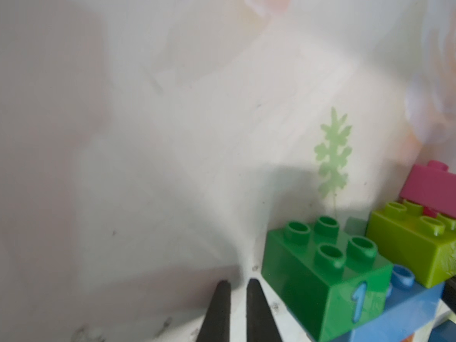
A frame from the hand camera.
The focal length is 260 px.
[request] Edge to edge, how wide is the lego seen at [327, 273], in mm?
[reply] I'd put it at 37 millimeters.
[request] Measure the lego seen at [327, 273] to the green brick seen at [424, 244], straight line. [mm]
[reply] Approximately 60 millimeters.
